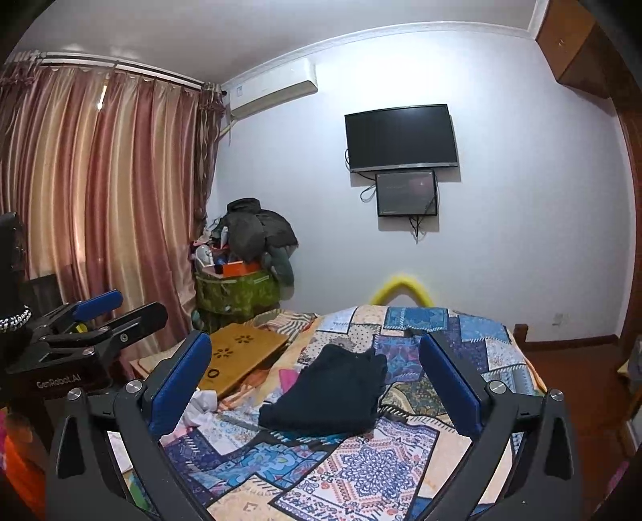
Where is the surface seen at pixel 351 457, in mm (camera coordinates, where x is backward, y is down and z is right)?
(-329, 330, 65)

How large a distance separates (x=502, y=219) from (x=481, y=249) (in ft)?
0.861

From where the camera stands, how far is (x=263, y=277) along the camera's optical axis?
1.873 meters

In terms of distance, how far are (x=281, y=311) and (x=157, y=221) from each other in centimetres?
116.8

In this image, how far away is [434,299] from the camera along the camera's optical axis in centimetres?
155.9

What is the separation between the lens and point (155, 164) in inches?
60.14

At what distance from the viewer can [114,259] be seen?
125.1cm

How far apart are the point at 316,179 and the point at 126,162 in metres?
1.456

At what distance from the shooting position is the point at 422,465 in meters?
0.300

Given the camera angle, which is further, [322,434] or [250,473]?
[322,434]

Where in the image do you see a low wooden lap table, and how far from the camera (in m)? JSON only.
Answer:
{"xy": [241, 355], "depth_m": 0.872}

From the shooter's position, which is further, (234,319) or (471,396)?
(234,319)

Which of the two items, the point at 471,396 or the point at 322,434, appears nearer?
the point at 471,396

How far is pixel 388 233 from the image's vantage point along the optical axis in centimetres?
162.3

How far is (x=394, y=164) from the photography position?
1.430 metres

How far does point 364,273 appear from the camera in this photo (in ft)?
5.767

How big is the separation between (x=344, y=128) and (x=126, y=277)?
1859 millimetres

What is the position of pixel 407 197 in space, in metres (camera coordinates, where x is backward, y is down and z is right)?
(-1.440, -0.430, 0.592)
